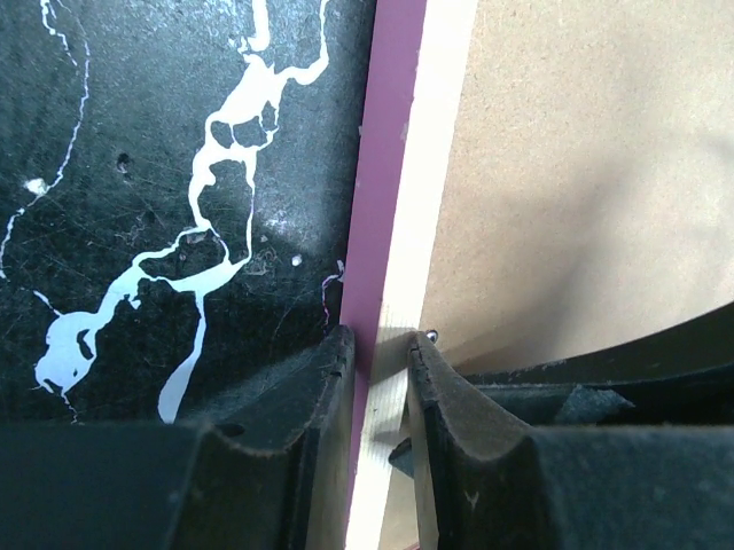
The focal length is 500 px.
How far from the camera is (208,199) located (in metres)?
0.118

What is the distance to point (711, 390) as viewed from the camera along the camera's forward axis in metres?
0.153

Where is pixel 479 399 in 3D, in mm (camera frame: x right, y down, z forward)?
(21, 23, 90)

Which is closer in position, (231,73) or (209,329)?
(231,73)

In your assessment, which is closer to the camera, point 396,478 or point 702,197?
point 396,478

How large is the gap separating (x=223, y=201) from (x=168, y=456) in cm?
8.8

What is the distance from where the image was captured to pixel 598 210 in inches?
7.77

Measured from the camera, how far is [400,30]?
4.53 inches

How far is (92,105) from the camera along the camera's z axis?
99 mm

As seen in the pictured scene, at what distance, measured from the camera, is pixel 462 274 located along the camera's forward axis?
0.545 ft

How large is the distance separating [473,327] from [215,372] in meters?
0.092

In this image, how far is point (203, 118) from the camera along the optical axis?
11.1 cm

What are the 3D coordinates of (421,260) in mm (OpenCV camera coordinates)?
(15, -4, 138)

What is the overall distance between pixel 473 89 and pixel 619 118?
0.080 metres

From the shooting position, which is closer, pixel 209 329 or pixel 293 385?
pixel 293 385

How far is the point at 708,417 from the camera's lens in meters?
0.154

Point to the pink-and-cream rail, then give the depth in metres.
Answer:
[375,172], 0.129 metres

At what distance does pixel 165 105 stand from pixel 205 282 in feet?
0.140
